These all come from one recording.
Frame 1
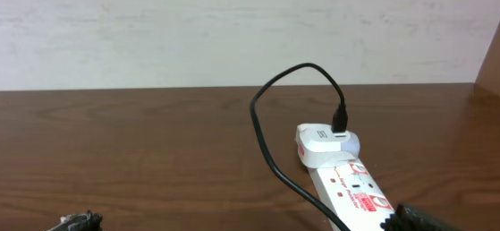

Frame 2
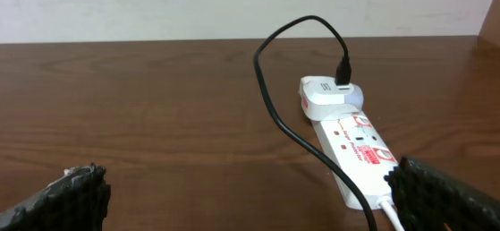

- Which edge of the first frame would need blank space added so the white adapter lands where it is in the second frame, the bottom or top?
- bottom
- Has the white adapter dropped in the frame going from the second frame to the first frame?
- yes
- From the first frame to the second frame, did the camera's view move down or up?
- down
